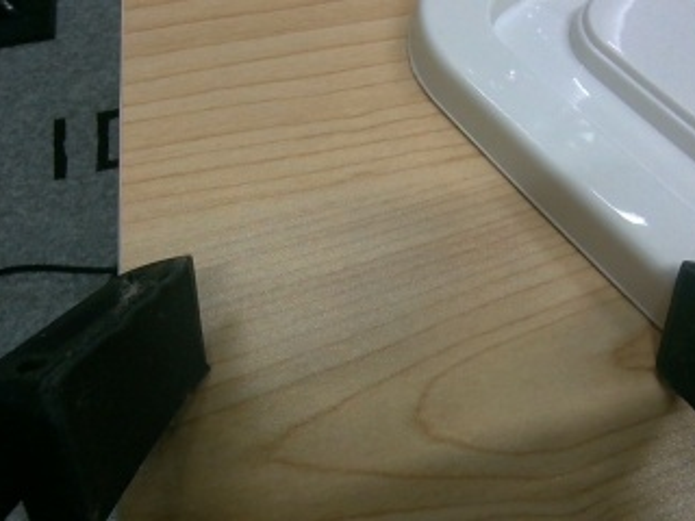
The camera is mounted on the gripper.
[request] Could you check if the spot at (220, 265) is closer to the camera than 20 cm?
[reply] Yes.
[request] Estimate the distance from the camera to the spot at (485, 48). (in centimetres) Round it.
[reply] 11 cm.
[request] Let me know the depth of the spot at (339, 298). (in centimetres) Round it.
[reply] 10 cm.
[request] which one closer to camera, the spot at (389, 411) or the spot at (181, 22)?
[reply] The spot at (389, 411).
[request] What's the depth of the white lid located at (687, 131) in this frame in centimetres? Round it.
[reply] 11 cm.
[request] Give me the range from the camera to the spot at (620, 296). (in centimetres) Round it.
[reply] 10 cm.
